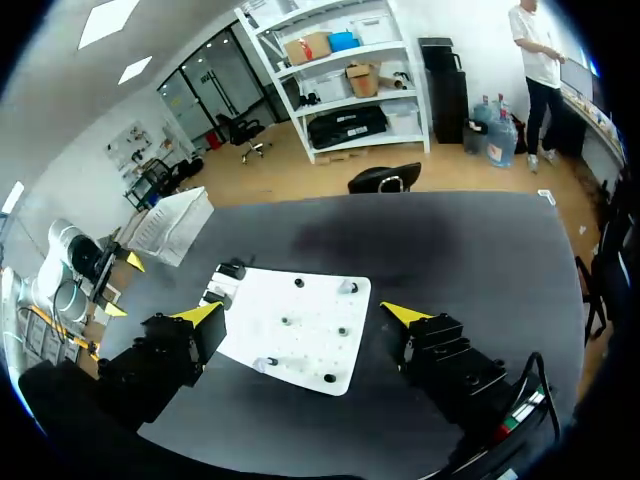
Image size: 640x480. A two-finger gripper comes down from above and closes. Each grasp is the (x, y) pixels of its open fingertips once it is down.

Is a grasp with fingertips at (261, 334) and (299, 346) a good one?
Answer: No

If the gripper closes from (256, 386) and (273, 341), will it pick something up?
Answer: Yes

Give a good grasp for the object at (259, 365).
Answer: [[265, 380], [272, 350]]

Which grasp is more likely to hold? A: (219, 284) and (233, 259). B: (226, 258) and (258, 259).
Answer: A

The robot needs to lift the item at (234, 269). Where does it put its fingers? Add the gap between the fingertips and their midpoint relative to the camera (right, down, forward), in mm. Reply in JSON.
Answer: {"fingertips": [[227, 288], [240, 259]], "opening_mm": 64, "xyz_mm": [-135, 74, 366]}

